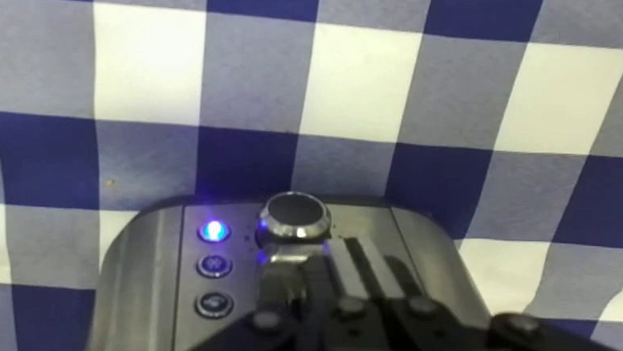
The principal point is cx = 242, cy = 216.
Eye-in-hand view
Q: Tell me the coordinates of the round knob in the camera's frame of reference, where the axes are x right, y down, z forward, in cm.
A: (1.9, 0.0, 20.3)
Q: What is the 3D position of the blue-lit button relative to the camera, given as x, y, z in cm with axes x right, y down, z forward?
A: (-0.9, 0.6, 21.5)
